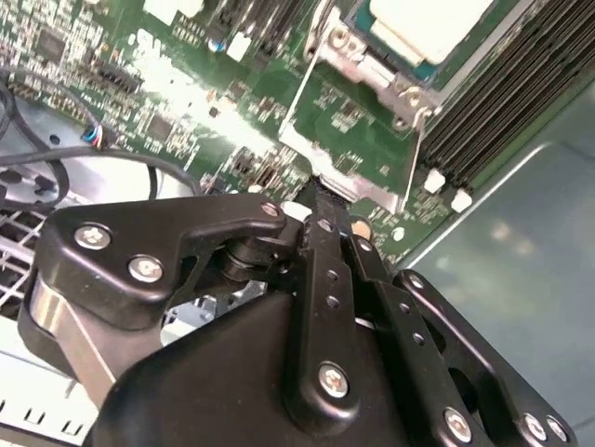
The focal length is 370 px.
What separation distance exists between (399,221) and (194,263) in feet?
0.50

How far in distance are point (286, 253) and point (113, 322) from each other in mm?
56

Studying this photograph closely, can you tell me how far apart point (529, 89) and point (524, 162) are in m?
0.04

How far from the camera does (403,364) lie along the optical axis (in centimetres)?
7.6

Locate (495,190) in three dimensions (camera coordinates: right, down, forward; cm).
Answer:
(10.9, -1.7, 19.9)

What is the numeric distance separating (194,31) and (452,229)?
0.561 feet

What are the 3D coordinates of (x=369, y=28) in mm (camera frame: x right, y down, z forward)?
(32, -84, 160)

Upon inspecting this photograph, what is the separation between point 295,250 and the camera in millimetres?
112

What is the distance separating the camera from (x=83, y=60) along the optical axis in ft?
0.56

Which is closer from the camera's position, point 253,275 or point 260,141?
point 253,275

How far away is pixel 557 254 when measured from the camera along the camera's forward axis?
15.3 cm

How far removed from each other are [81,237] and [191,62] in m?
0.13

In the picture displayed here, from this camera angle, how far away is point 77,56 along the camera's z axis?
171 millimetres

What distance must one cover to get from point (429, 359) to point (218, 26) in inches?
5.61

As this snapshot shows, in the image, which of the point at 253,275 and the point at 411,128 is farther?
the point at 411,128

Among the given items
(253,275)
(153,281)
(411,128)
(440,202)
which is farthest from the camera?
(440,202)

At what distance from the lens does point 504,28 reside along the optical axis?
163mm

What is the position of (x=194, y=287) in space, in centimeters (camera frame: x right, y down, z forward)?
(-2.7, 1.8, 10.0)

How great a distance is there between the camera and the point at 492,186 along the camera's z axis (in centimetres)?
20.0

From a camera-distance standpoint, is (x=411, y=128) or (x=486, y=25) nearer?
(x=486, y=25)

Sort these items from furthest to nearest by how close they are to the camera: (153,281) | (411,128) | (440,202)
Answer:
(440,202) > (411,128) > (153,281)

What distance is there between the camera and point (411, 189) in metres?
0.21

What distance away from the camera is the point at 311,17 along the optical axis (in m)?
0.16
